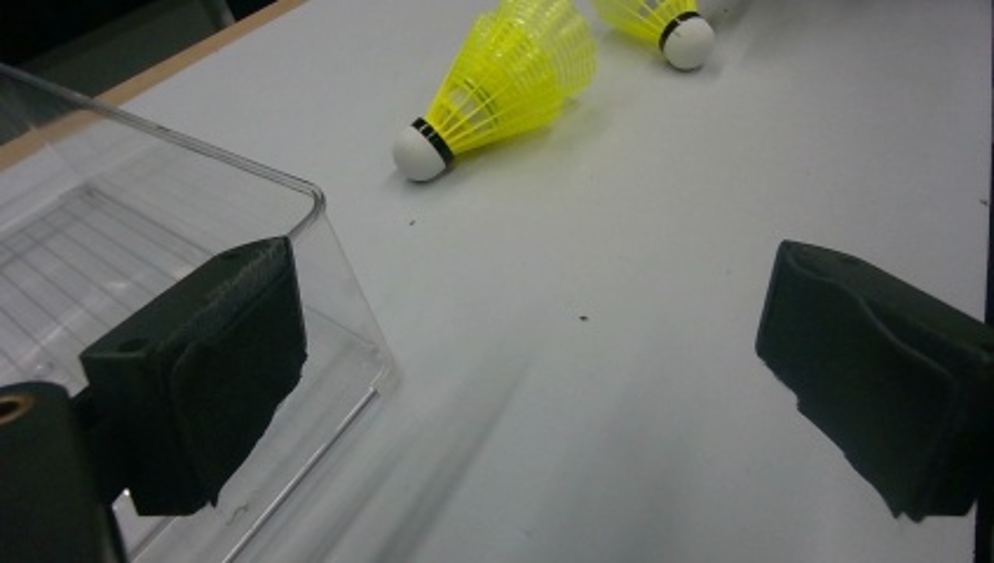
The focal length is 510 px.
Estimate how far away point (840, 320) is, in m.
0.07
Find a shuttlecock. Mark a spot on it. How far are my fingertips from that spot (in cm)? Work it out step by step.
Where the fingertips would meet: pixel (542, 290), depth ≈ 11.2 cm
Shuttlecock: pixel (523, 64), depth ≈ 24.5 cm
Ahead = object depth - fingertip depth = 24.5 - 11.2 = 13.3 cm
Right of the fingertips ≈ 0.3 cm
Down from the fingertips ≈ -10.7 cm
Total distance = √(ahead² + right² + down²) = √(13.3² + 0.3² + (-10.7)²) = 17.1 cm
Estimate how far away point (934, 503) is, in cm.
6.2
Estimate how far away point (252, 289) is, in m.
0.08
